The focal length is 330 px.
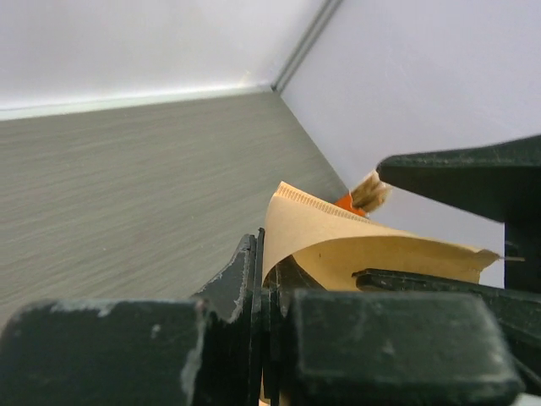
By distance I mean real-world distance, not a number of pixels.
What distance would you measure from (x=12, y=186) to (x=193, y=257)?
284mm

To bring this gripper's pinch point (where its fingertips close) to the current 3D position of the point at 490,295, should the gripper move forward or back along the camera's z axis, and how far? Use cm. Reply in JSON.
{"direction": "back", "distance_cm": 4.2}

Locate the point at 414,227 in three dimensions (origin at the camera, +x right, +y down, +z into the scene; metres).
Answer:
(0.346, 0.054, 0.799)

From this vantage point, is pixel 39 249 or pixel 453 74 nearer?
pixel 39 249

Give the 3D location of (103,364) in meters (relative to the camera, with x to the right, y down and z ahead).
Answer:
(-0.015, 0.015, 0.030)

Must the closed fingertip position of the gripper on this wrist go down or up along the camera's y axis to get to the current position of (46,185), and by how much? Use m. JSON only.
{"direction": "up", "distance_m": 0.047}

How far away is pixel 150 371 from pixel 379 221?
2.888ft

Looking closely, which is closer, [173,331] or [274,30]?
[173,331]

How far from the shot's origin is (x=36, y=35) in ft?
1.564

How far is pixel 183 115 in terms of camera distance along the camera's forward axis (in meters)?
0.714

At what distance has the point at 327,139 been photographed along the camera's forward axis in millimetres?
898

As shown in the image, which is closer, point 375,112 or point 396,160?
point 396,160

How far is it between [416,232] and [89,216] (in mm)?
698

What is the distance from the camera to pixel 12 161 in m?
0.496

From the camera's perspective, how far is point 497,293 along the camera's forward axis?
10.7 centimetres

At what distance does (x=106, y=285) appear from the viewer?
1.542 ft

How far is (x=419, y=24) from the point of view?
0.668 metres

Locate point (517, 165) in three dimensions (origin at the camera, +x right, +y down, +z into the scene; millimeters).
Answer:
(96, -15, 128)

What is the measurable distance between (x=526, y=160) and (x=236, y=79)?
792 mm

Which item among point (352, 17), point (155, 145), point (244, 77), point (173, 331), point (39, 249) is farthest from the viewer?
point (244, 77)

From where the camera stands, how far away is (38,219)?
47.2 centimetres

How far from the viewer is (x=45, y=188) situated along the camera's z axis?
0.499 meters

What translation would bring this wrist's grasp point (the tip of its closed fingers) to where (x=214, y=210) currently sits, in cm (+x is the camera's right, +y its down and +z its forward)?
(-10.4, -0.8, 47.5)

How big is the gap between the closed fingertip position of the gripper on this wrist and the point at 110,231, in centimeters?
43.9

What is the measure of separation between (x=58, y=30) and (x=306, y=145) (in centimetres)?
56.6

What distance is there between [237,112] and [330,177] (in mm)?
282

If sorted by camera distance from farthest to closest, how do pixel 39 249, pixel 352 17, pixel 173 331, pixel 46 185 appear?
pixel 352 17 > pixel 46 185 > pixel 39 249 > pixel 173 331
